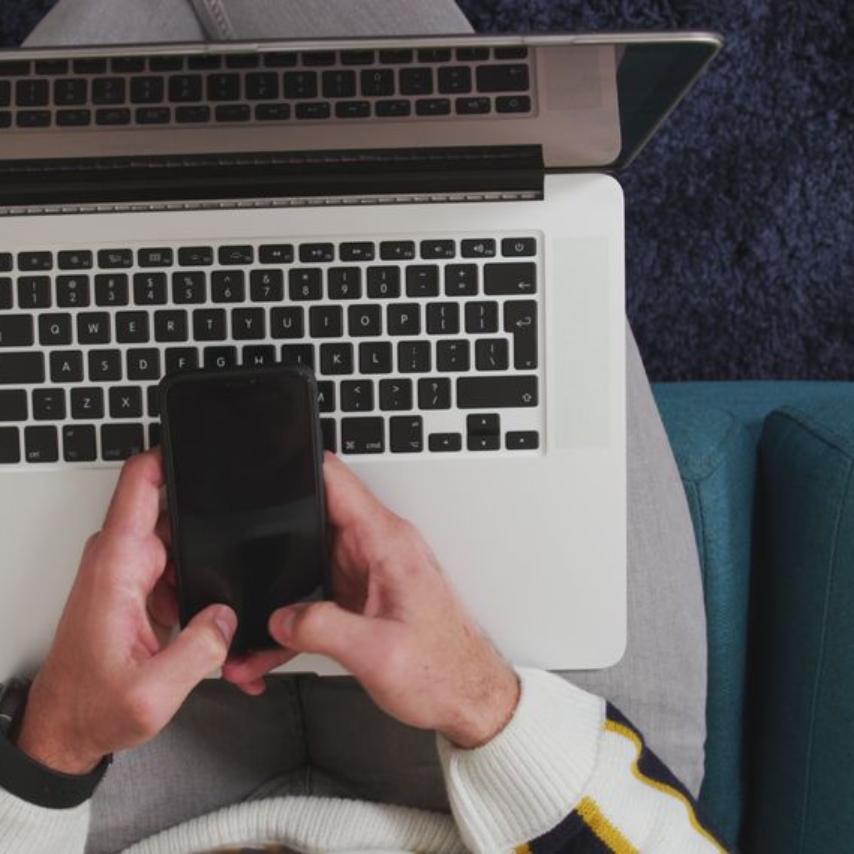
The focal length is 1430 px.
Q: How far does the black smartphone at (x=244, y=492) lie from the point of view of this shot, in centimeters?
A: 63.2 cm.
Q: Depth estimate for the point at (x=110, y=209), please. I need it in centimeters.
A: 66.1 cm.
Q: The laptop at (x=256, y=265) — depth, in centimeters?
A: 66.0 cm.
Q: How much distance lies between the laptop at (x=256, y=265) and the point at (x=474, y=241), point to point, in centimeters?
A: 10.0 cm.
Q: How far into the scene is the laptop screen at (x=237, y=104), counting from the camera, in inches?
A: 24.6 in.
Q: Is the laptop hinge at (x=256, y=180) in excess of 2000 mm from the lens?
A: No.
